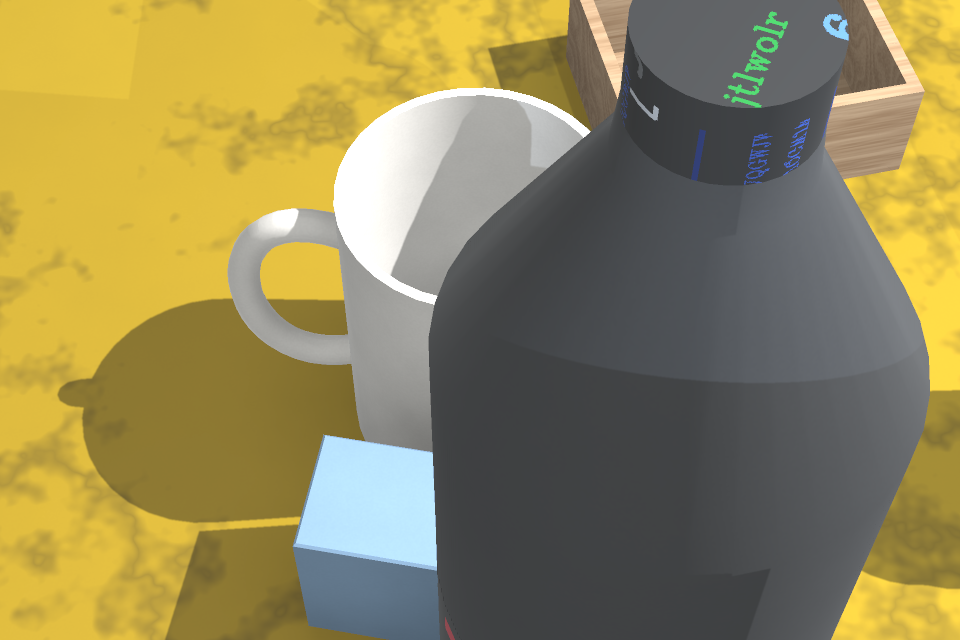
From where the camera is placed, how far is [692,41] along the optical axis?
8.56 inches

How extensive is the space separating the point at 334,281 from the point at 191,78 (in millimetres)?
117

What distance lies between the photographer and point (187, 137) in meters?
0.618

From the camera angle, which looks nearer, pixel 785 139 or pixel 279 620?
pixel 785 139

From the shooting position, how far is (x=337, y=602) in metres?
0.484

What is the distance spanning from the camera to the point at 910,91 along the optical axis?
1.887 ft

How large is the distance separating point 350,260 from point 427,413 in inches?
2.35

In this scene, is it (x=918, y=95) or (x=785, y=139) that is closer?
(x=785, y=139)

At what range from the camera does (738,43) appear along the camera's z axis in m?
0.217

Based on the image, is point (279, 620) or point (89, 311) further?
point (89, 311)

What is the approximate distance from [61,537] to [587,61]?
0.258 metres

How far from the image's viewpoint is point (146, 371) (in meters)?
0.557

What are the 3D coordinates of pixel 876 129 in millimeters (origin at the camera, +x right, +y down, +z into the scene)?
(145, -69, 587)

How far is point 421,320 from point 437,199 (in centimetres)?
8.2

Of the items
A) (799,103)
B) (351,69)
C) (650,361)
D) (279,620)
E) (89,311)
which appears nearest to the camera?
(799,103)

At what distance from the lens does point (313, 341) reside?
1.729 feet

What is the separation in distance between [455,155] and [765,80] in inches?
11.59

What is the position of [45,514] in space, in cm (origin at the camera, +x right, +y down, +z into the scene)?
(-14.2, 6.3, 52.5)

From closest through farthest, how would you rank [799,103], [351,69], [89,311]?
[799,103], [89,311], [351,69]

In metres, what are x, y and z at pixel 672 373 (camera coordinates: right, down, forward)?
(0.029, 0.008, 0.242)

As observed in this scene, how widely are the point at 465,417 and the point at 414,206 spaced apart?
25.3 cm

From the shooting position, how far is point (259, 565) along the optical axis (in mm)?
515

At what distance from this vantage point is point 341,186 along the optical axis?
46.1cm
